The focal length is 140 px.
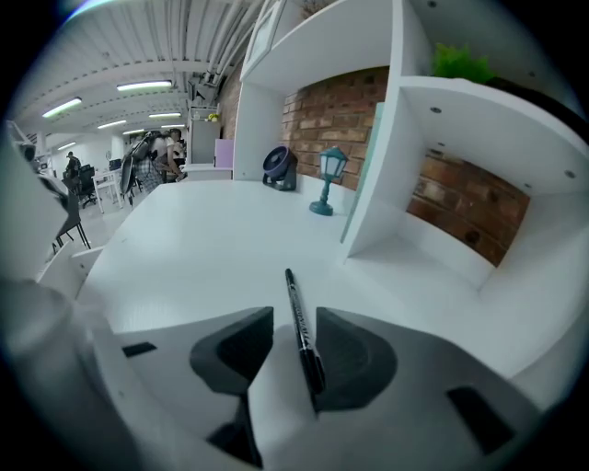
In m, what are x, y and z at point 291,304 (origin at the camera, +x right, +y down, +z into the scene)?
(-0.004, 0.063, 0.125)

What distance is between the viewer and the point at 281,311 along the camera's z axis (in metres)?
0.120

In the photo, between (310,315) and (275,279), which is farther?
(275,279)

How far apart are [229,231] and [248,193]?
0.930ft

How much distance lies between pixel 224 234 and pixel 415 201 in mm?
490

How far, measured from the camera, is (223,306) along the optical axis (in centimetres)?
11.2

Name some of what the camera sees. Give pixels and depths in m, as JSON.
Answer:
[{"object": "white desk", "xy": [202, 247], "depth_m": 0.177}, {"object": "black pen", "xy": [293, 292], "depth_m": 0.135}]

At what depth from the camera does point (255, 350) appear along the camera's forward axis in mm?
73

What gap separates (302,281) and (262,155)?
736mm

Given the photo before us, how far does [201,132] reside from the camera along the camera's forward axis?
1743 mm

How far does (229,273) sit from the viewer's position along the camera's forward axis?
0.486 feet

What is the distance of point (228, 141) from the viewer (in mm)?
1304

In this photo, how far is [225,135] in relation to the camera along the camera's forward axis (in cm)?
187.6

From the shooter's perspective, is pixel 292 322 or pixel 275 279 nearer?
pixel 292 322

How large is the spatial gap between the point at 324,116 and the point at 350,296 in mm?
698

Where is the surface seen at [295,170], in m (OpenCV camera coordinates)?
(0.001, -0.284, 0.553)

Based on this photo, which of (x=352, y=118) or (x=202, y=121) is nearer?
(x=352, y=118)

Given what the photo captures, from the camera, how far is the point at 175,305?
0.321 ft
